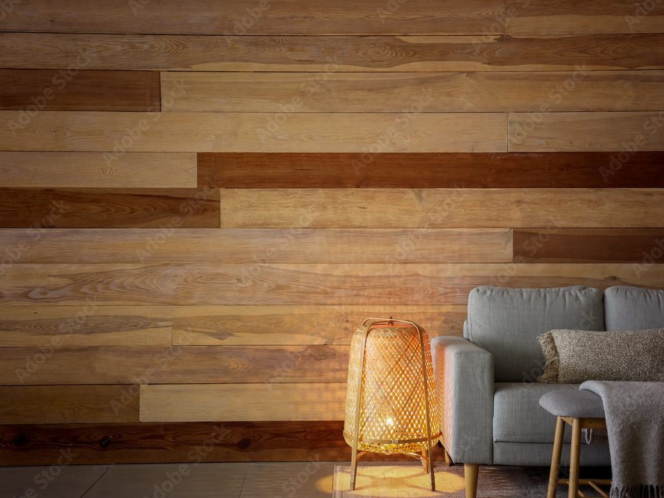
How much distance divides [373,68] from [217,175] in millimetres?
956

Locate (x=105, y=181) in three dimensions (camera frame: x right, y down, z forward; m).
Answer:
(-1.13, -0.34, 2.80)

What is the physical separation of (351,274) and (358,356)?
52cm

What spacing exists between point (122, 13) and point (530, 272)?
2435 mm

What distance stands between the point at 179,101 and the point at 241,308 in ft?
3.56

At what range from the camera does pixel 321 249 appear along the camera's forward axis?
281cm

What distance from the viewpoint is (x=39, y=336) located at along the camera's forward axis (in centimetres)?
278

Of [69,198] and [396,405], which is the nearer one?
[396,405]

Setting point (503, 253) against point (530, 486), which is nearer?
point (530, 486)

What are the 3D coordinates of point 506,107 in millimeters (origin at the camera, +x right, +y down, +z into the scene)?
(889, -718, 2811)

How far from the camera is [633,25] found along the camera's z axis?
2797 millimetres

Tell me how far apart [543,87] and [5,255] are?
111 inches

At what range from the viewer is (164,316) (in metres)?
2.80

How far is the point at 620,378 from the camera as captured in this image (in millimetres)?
2282

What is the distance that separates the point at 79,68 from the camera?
2.80 metres

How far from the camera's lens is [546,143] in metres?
2.81

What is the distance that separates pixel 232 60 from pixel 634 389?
2.29 meters

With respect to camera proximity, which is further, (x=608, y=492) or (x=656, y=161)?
(x=656, y=161)

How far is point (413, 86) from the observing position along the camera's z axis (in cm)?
281

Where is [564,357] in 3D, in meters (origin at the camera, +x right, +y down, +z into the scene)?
(1.00, 0.47, 2.37)

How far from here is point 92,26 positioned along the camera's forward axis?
2.80 meters
